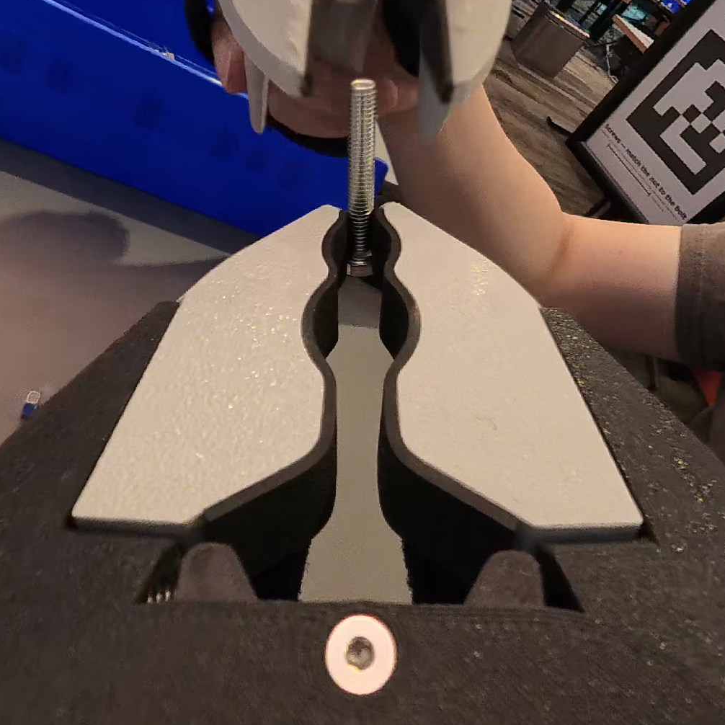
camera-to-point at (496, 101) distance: 3089 mm
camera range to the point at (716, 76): 670 mm
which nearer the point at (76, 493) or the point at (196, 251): the point at (76, 493)
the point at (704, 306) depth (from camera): 402 mm
